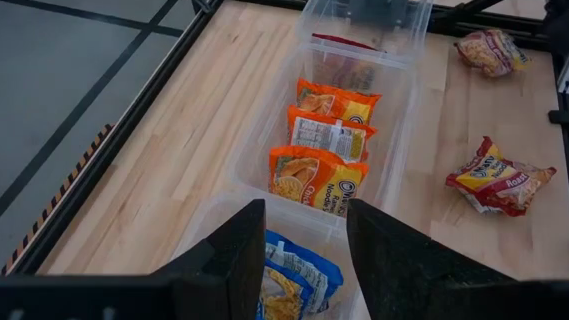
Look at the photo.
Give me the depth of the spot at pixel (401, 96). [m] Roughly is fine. It's roughly 0.46 m from the lens.
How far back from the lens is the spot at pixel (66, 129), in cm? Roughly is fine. I'd say 173 cm.
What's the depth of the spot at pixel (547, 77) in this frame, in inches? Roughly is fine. Roughly 25 in.
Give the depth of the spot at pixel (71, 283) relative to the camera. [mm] The depth is 36 mm.
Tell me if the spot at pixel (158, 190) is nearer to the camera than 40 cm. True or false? False
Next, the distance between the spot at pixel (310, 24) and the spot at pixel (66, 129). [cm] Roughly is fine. I get 171 cm.
